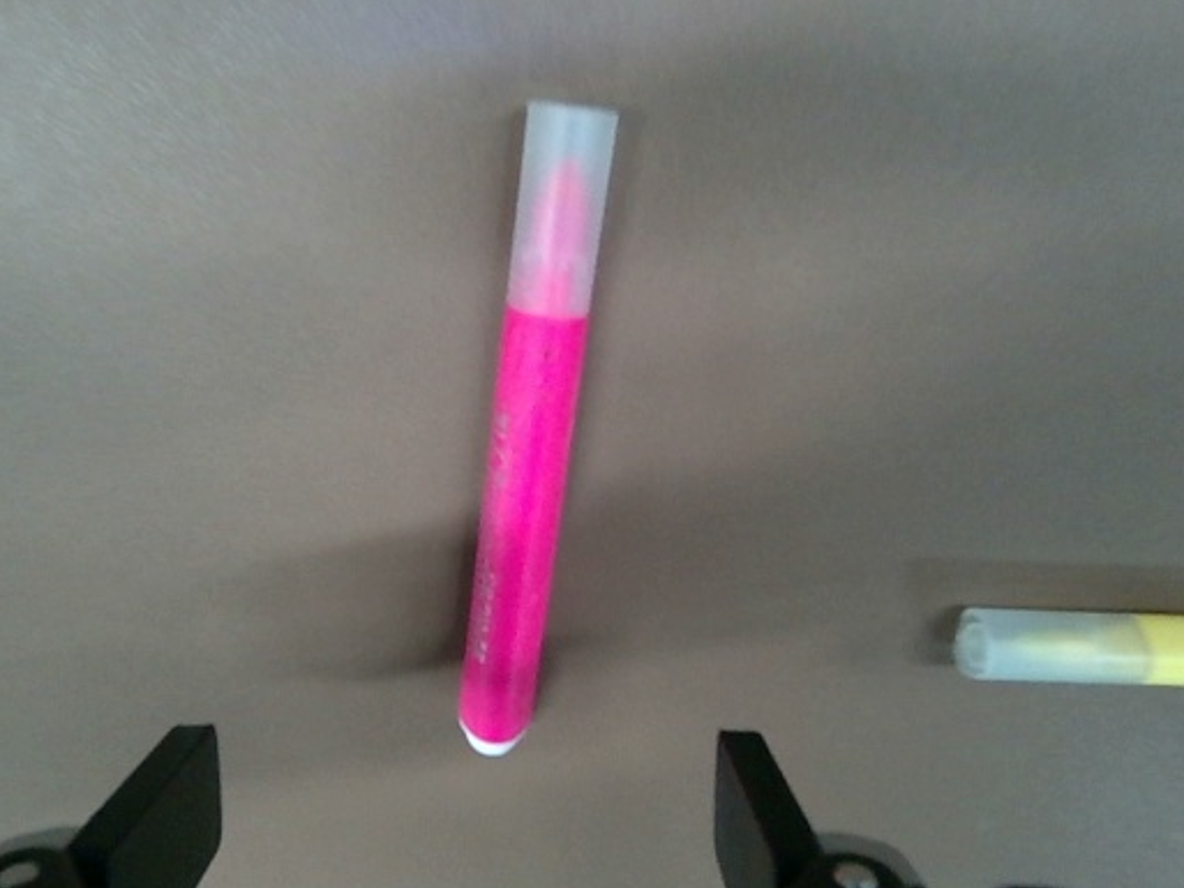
**How far away from the viewer does the pink pen near 536,531 sit? Tell me briefly.**
Estimated at 17 centimetres.

**Check whether the pink pen near 536,531 measures more than 4 centimetres from side to side. Answer yes or no.**
No

**Quick one: depth of the yellow pen near 1120,649? Tell me briefly.**
The camera is 19 centimetres from the yellow pen near 1120,649.

